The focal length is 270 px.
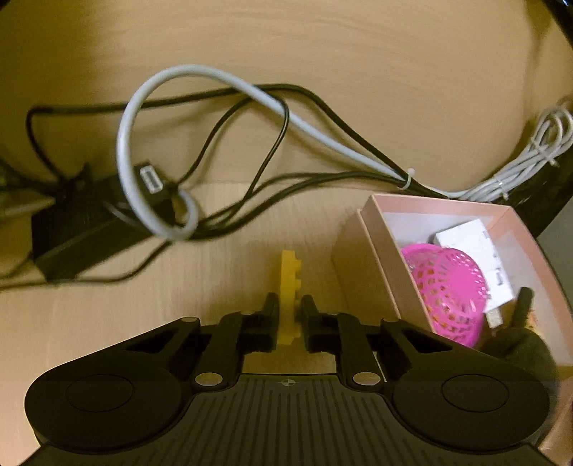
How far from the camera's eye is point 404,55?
0.156 metres

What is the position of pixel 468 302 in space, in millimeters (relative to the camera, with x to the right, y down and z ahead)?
(101, 36, 123)

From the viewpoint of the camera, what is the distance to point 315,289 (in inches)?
7.19

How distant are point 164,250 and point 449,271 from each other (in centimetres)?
18.4

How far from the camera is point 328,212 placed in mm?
233

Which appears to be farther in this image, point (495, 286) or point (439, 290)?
point (495, 286)

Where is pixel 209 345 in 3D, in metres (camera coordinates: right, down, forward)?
(-0.024, 0.033, 0.075)

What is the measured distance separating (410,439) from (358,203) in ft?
0.735

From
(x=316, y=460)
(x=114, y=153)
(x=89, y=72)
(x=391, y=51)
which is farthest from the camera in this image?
(x=114, y=153)

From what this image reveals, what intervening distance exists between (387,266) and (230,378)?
10.5cm

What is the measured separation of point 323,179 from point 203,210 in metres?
0.107

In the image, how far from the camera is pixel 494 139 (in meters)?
0.227

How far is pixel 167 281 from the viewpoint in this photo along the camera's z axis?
163 millimetres

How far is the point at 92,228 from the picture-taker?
140 mm

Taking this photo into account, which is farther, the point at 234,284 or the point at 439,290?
the point at 234,284

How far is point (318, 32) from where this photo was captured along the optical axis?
0.141m

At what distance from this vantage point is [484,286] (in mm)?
129

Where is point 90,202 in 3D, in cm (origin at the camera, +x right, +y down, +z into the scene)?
(-13.7, -2.5, 14.9)

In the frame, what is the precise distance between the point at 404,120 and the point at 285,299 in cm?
18.3

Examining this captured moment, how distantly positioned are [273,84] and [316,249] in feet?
0.411

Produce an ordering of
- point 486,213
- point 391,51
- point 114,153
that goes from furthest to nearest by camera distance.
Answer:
point 486,213 → point 114,153 → point 391,51

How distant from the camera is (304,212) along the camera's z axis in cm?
22.6

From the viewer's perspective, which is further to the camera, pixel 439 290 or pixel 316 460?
pixel 439 290
